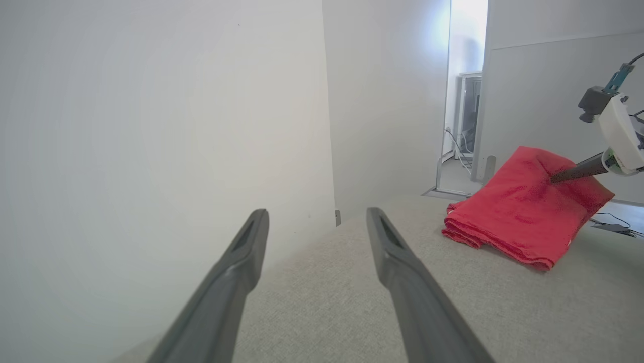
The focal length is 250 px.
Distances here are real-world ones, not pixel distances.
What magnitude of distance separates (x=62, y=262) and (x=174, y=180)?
0.553 feet

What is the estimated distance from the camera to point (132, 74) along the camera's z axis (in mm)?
308

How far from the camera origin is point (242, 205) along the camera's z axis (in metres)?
0.470

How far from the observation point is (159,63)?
0.329m

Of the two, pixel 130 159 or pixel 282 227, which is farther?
pixel 282 227

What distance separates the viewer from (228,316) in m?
0.063

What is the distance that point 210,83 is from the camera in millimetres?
386

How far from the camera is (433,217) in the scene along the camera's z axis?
433 mm

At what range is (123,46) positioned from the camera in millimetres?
296

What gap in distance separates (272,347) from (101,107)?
0.336 metres

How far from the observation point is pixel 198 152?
0.397 m

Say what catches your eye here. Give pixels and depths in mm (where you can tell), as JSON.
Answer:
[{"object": "white wall", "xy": [150, 126], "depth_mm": 337}, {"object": "garment", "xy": [518, 211]}]

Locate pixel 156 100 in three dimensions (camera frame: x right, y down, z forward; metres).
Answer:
(-0.229, -0.101, 0.335)

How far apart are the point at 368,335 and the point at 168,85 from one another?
394 millimetres

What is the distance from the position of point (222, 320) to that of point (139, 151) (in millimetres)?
364

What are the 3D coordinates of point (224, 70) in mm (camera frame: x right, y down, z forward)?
(-159, -166, 399)

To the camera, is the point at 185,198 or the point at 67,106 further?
the point at 185,198

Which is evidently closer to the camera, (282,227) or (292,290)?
(292,290)
